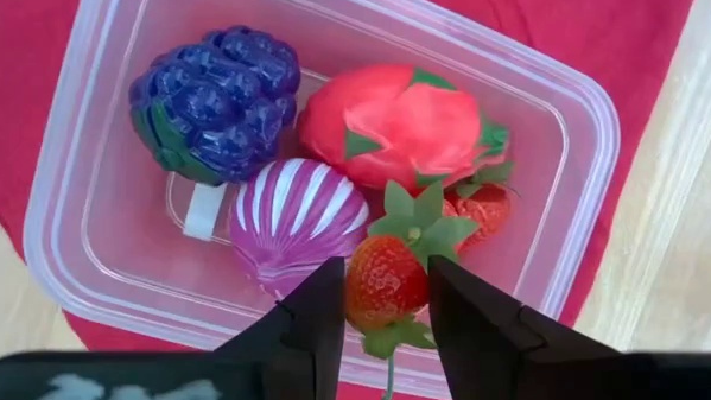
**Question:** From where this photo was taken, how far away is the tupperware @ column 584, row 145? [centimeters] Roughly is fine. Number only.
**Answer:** 14

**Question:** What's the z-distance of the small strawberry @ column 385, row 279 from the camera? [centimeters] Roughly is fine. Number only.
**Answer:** 10

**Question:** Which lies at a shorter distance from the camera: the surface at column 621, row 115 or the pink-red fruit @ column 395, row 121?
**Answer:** pink-red fruit @ column 395, row 121

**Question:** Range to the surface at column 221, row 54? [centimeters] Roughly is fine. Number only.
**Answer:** 12

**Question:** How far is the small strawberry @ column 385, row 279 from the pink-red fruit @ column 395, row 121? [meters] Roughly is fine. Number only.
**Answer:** 0.05

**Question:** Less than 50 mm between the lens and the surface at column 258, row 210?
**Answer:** no

